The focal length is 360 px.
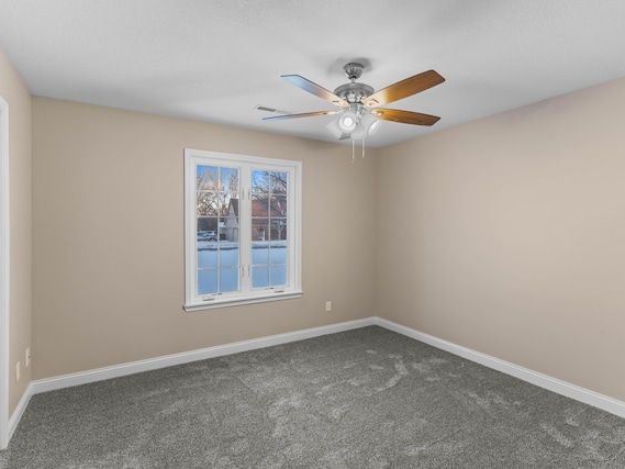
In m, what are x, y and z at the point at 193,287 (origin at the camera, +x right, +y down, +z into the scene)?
(-1.23, 0.55, 3.78)

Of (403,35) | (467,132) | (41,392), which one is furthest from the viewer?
(467,132)

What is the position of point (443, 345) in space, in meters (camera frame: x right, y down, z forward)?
(1.46, 1.24, 4.01)

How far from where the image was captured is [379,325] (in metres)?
4.91

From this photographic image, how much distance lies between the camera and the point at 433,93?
2.95 metres

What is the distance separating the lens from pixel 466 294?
12.5 ft

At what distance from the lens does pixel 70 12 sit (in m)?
1.88

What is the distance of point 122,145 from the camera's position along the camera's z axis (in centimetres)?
336

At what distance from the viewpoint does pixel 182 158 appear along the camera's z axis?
365cm

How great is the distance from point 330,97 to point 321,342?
2941 millimetres

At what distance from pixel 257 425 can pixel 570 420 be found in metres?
2.22

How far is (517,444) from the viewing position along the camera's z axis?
228cm

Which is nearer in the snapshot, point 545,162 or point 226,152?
point 545,162

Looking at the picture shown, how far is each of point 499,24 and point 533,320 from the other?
246cm

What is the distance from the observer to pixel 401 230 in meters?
4.59

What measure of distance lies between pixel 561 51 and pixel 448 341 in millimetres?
2914

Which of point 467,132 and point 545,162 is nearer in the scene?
point 545,162

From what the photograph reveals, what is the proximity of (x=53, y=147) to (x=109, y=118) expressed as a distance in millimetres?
519

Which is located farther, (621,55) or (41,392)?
(41,392)

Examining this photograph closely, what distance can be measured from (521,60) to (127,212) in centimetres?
339

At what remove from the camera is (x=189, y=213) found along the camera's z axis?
12.1 ft

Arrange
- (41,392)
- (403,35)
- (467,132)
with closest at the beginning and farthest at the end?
(403,35)
(41,392)
(467,132)

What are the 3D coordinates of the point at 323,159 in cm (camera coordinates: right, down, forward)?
(14, -94, 454)
